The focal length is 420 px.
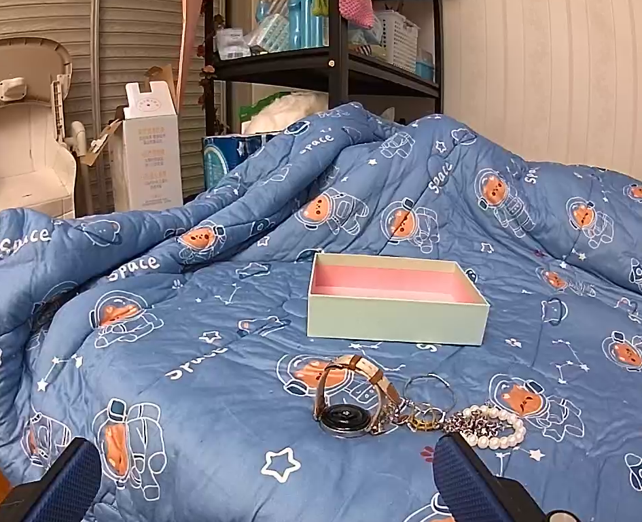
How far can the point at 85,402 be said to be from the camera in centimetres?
32.9

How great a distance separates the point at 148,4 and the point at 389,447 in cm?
203.9

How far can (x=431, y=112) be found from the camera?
160.8 cm

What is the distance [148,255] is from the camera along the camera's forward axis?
53.6 cm

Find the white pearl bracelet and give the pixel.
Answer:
(494, 429)

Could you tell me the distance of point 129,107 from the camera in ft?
2.450

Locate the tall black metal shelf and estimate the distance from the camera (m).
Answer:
(331,65), 0.958 m

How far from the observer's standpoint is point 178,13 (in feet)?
5.623

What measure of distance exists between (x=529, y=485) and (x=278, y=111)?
1.021 m

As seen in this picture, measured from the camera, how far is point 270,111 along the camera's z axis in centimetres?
106.9

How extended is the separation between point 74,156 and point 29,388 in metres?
1.229

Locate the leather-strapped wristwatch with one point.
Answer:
[348, 398]

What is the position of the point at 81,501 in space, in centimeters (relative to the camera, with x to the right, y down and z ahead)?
(-6.0, 6.0, 8.0)

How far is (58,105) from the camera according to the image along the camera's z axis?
3.999 ft

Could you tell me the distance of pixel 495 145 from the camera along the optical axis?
0.763m

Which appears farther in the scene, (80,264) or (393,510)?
(80,264)

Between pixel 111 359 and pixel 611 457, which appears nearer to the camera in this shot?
pixel 611 457

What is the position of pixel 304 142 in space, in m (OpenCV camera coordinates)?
(-0.028, -0.229, 0.782)

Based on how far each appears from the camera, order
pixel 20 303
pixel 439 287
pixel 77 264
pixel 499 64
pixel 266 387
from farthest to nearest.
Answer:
pixel 499 64 > pixel 439 287 > pixel 77 264 > pixel 20 303 > pixel 266 387

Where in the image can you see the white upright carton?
(152, 157)

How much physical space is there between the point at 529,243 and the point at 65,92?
5.002 feet
